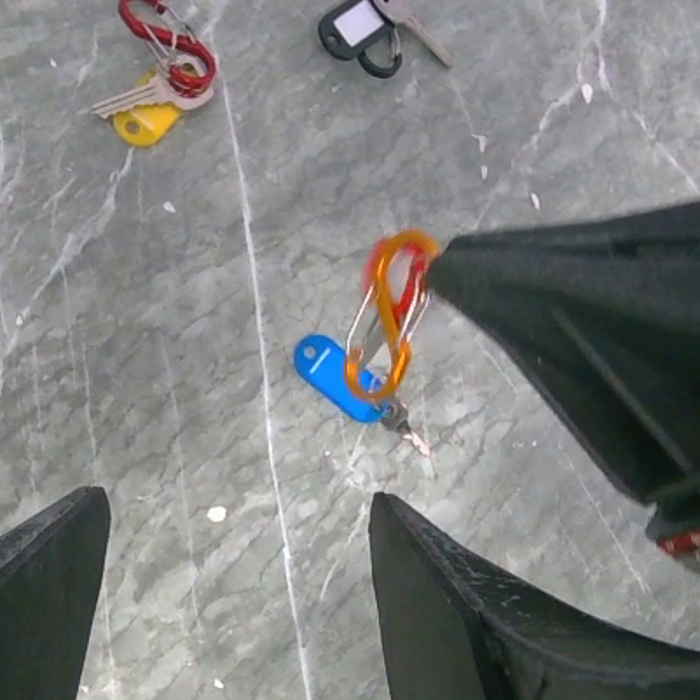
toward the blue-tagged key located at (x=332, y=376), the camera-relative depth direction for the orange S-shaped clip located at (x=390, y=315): farther
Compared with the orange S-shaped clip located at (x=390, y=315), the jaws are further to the left in the image.
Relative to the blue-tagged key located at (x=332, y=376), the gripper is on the left.
